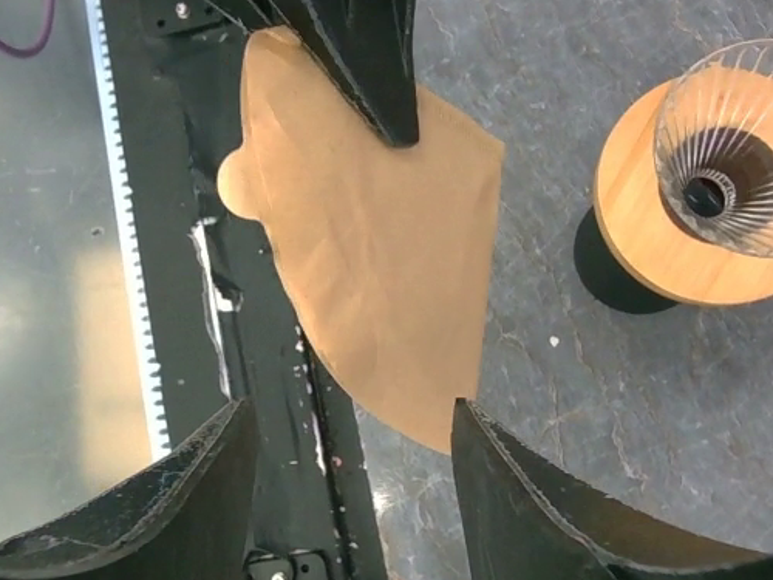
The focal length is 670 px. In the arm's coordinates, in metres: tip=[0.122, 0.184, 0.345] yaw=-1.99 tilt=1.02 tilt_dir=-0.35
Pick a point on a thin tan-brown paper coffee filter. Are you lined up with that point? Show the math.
Thin tan-brown paper coffee filter: at (376, 214)
Spot straight below the gripper: (378, 419)
Offset right in the image ≈ 0.003 m
Offset up in the image ≈ 0.060 m
Image right, in the arm's axes = (cos(yaw), sin(yaw)) = (cos(-1.99), sin(-1.99)) = (-0.407, -0.913)
Image up, in the arm's axes = (-sin(yaw), cos(yaw)) = (0.913, -0.407)
Move = offset right * image right + offset up * image up = 0.003 * (-0.407, -0.913) + 0.060 * (0.913, -0.407) = (0.054, -0.027) m
Target = tip + move = (0.122, 0.184) + (0.054, -0.027) = (0.176, 0.157) m
Distance to move = sqrt(0.054^2 + (-0.027)^2) = 0.060 m
Lined up (within 0.02 m)? 0.060 >= 0.02, so no
